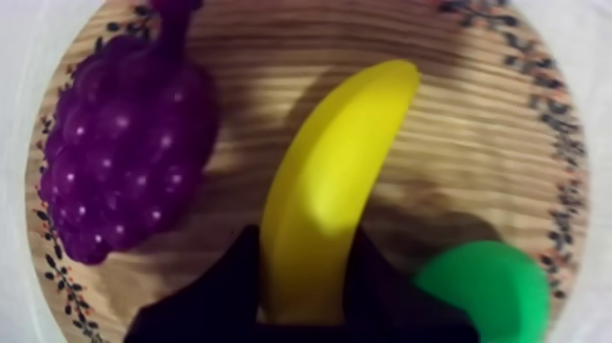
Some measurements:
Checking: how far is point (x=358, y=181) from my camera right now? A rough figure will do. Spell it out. One hundred eight millimetres.
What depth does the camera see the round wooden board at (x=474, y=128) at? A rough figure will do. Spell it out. One hundred forty-six millimetres.
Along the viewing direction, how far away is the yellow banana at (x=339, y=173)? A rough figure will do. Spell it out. One hundred six millimetres.
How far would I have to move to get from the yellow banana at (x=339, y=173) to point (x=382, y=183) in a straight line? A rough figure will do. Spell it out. Fifty-two millimetres.
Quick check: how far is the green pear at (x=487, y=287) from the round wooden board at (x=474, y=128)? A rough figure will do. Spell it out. Seventy-one millimetres.
